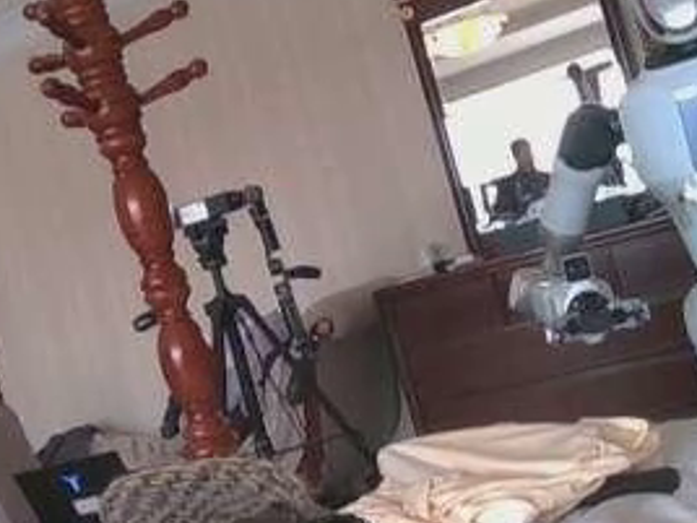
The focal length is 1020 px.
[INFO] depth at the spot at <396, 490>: 1519 millimetres.
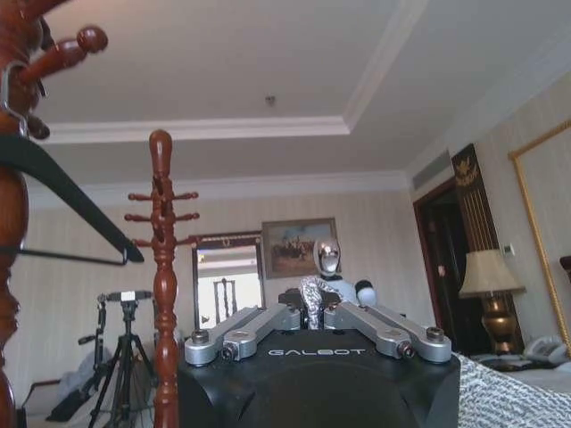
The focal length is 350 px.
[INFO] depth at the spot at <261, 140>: 3038 millimetres.
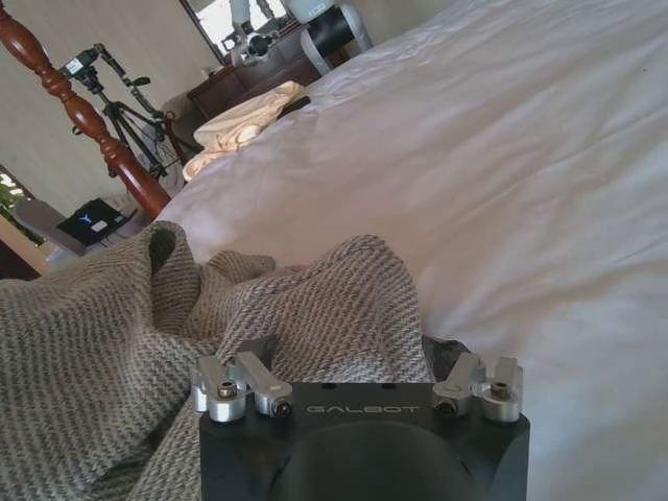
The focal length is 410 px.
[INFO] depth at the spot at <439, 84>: 670 millimetres.
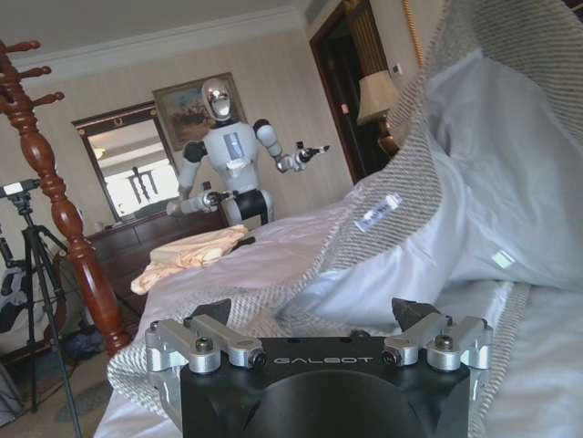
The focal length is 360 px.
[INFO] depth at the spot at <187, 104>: 3540 millimetres.
